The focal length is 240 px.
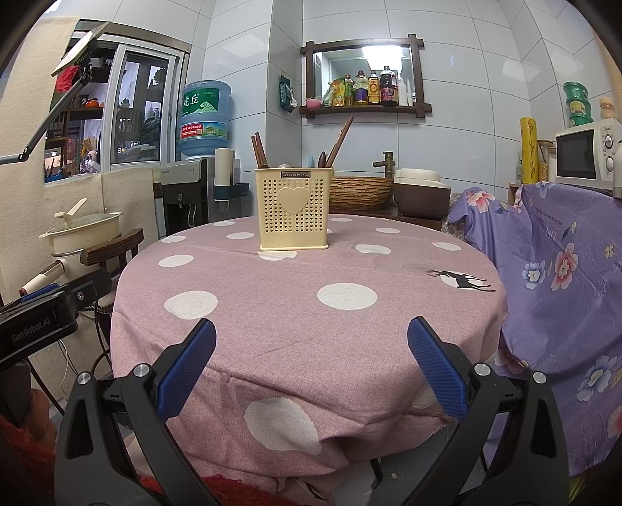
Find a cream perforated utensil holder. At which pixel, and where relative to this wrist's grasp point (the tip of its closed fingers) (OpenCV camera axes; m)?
[293, 209], offset (-0.035, -0.113, 0.305)

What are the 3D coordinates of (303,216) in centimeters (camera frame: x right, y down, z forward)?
(-1.5, -6.5, 44.2)

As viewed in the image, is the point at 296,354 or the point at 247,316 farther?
the point at 247,316

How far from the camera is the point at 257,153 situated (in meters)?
0.459

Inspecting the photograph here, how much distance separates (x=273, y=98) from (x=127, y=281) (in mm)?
1111

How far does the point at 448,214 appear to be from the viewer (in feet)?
2.594

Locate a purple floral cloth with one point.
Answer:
(551, 280)

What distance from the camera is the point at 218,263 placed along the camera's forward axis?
1.265 feet

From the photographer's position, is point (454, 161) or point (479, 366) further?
point (454, 161)

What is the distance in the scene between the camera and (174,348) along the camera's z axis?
0.077 meters

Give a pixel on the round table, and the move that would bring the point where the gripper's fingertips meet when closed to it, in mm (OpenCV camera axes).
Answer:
(296, 304), offset (-19, 23, 134)

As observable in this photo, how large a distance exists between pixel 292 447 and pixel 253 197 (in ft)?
3.732

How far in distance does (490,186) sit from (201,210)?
1.503 meters

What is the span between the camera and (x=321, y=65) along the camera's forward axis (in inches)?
46.71

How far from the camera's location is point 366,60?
1.077 metres

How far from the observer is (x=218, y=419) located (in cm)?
14.4

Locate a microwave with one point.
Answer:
[586,160]

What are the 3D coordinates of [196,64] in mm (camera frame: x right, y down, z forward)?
(-709, -1150, 1001)

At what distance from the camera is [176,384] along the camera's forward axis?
65mm

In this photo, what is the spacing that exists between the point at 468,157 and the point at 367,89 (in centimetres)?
67.7
